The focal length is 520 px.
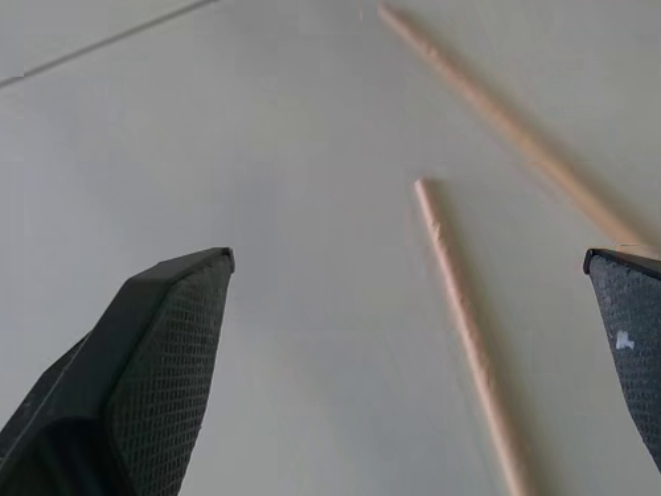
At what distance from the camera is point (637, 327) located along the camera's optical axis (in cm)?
8.2

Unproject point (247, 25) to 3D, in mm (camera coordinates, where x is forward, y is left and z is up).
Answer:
(177, 28, 76)

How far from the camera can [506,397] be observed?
15.9 centimetres

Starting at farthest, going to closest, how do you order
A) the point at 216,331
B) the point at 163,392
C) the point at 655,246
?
the point at 655,246
the point at 216,331
the point at 163,392

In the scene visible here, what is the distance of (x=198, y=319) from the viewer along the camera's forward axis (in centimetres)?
8.6

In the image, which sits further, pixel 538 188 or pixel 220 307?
pixel 538 188

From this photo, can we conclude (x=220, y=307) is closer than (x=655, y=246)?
Yes

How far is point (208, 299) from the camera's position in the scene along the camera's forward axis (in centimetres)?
9.0

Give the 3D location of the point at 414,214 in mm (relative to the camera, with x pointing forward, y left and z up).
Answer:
(167, -27, 11)

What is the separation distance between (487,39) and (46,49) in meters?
0.149

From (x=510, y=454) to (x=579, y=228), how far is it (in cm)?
7.4

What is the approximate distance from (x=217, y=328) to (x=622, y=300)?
0.070m

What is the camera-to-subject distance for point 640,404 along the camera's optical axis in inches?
3.26

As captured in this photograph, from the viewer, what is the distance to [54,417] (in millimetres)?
59

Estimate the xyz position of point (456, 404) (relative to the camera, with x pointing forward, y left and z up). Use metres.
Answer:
(0.160, -0.039, -0.048)

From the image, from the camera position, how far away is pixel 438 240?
0.546 feet

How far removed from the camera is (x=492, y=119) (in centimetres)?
17.0

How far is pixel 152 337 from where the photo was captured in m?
0.069

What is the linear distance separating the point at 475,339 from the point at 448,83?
0.084m

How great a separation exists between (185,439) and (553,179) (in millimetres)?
138

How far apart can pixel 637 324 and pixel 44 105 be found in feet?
0.601

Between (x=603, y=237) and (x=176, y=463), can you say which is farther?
(x=603, y=237)

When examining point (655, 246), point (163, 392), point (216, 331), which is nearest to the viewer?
point (163, 392)
